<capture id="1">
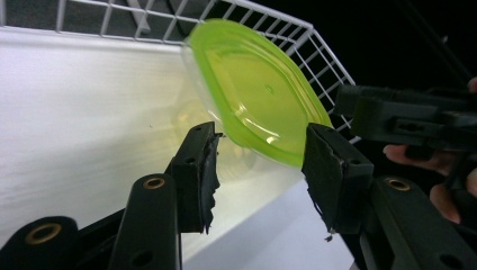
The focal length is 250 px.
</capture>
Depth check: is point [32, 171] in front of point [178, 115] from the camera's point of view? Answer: yes
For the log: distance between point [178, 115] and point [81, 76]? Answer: They're about 6.2 cm apart.
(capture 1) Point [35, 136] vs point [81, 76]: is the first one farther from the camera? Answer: no
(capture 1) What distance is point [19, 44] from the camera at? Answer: Somewhere near 12.9 cm.
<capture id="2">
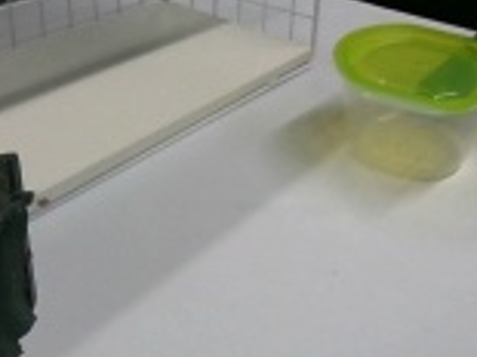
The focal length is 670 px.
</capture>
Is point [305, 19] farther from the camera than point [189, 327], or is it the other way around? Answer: Point [305, 19], I'd say.
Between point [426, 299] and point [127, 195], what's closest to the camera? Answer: Point [426, 299], I think.
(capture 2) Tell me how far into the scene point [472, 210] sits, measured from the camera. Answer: Roughly 36.6 cm.
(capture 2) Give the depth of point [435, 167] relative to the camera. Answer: About 38.7 cm.
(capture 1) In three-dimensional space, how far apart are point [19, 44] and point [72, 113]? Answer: They're about 4.6 cm apart.
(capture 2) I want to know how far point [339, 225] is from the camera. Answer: 35.0 cm, roughly.
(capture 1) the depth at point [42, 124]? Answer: Roughly 11.7 cm.
